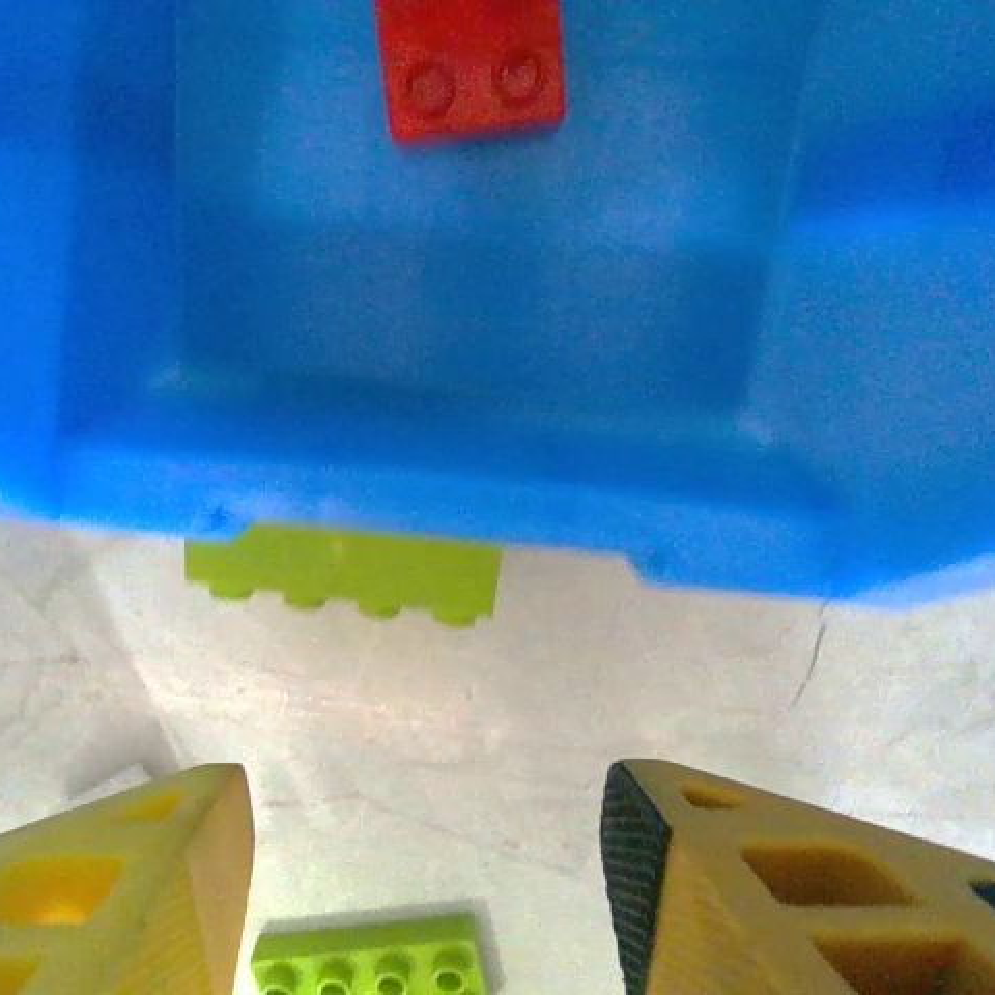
How far must the fingertips go to be at the lime green lego at <428, 954> (m)? Return JSON.
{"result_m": 0.153}
